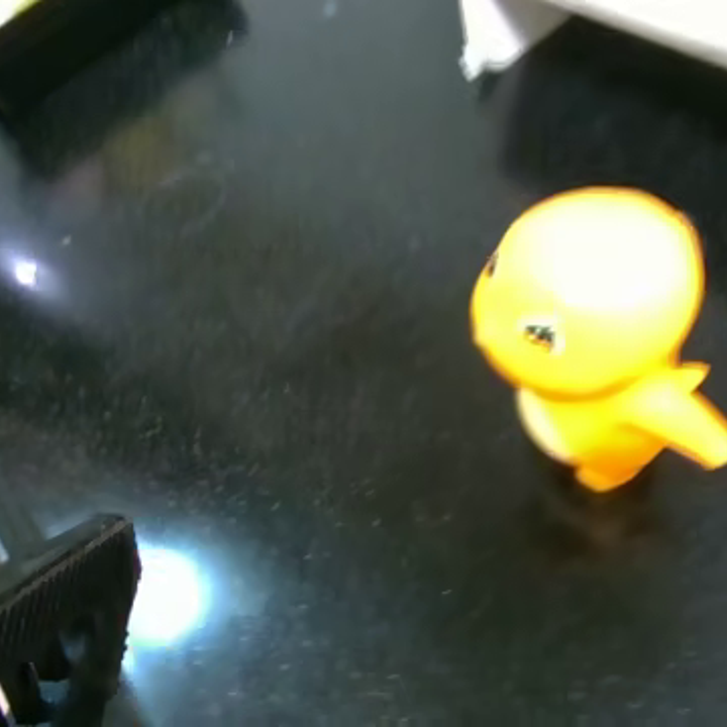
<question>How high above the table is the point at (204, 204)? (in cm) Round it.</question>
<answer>Its height is 0 cm.</answer>
